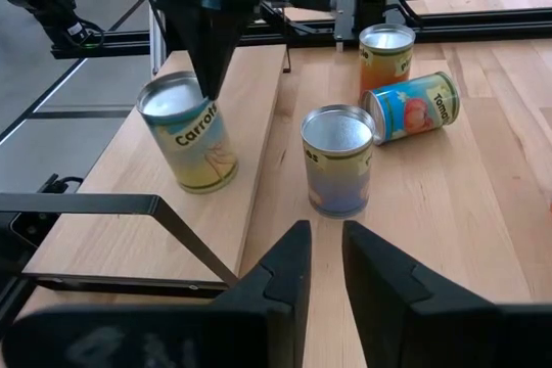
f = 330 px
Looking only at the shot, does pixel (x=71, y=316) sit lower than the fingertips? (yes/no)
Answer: yes
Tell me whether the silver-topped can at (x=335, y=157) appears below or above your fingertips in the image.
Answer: above
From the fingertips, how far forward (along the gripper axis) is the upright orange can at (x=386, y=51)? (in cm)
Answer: 32.2 cm
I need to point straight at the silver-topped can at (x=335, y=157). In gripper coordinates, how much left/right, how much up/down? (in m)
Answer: right: 0.021 m, down: 0.024 m
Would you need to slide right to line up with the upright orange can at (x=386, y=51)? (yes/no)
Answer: yes
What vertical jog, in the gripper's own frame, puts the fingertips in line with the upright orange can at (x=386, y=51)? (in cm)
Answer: up: 6.5 cm
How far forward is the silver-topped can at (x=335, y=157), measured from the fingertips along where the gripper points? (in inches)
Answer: 7.2 in
